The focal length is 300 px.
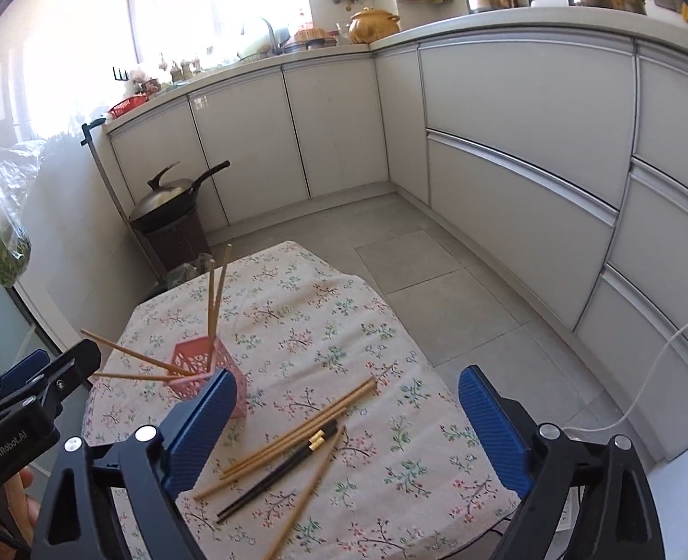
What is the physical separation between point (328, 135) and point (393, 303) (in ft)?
2.68

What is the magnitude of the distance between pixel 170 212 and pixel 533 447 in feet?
3.67

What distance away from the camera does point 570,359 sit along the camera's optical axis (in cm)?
58.0

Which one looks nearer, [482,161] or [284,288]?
[284,288]

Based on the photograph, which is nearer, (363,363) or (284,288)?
(363,363)

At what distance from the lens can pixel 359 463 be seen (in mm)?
291

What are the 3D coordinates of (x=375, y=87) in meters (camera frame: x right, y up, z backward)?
(0.135, 0.861, -1.114)

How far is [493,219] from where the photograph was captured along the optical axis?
0.76 m

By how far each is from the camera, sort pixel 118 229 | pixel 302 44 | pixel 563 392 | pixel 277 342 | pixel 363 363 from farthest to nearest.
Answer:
1. pixel 302 44
2. pixel 118 229
3. pixel 563 392
4. pixel 277 342
5. pixel 363 363

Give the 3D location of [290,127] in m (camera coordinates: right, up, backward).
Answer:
(-0.231, 0.654, -1.134)

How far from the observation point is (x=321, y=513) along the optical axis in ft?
0.81

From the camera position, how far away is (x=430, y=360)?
68.3cm

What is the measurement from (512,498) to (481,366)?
17.71 inches

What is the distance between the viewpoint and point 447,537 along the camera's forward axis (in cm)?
20.0

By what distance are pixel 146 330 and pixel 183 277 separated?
400 mm

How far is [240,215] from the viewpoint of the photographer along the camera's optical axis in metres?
1.30

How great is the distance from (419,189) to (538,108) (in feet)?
2.35

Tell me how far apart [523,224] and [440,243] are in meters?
0.44

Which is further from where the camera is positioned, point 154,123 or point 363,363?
point 154,123

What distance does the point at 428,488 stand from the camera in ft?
0.82

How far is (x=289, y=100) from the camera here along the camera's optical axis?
3.487ft

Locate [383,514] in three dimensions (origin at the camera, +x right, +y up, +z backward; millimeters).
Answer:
(40, -244, -236)

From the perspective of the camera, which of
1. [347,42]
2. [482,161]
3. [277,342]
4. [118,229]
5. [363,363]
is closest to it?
[363,363]
